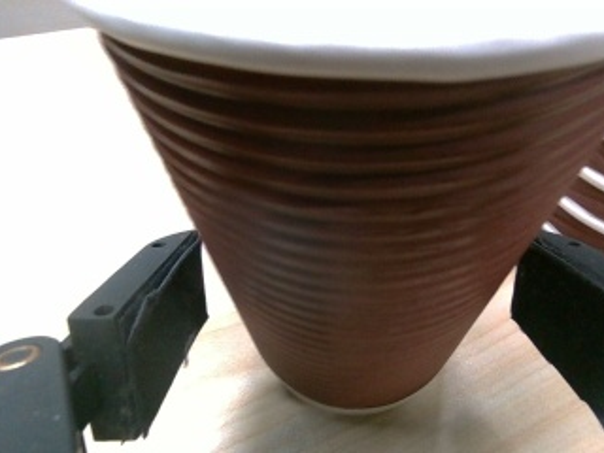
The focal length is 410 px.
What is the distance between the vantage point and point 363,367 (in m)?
0.09

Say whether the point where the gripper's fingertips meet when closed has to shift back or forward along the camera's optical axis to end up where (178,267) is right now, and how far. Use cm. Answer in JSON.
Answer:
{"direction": "back", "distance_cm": 3.0}

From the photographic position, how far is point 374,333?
79mm

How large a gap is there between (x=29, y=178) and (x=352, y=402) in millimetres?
188

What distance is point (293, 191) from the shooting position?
5.5 cm

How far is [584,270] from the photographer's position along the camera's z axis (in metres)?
0.07

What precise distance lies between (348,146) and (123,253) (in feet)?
0.47

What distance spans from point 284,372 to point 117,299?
0.06m

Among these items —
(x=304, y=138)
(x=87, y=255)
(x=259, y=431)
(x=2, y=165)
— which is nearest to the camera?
(x=304, y=138)

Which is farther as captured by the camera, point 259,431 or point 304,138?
point 259,431

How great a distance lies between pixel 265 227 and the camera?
6.2 centimetres

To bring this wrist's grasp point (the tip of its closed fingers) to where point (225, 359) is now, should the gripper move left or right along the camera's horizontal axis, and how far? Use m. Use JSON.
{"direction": "left", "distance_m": 0.039}

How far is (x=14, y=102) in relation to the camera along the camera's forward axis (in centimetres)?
26.1

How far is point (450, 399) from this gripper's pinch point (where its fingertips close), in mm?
53

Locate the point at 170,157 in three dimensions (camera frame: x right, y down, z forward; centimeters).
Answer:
(-2.0, -1.1, 6.4)

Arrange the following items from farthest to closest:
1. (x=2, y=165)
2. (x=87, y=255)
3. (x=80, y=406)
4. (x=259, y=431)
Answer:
(x=2, y=165) > (x=87, y=255) > (x=259, y=431) > (x=80, y=406)

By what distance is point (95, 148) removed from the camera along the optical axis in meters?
0.22

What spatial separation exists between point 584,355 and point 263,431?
0.269 ft

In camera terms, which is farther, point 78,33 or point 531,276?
point 78,33

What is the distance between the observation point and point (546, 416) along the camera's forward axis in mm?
113

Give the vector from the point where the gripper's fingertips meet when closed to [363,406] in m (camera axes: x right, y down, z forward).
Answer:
(0.002, 0.043, 0.000)

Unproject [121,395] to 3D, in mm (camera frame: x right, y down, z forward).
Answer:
(-29, 27, 67)

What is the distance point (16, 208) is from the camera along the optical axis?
7.33 inches

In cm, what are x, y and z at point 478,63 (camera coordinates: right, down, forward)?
(1.5, -1.4, 3.3)

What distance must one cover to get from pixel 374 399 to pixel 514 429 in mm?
42

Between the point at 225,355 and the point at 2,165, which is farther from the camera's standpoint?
the point at 2,165
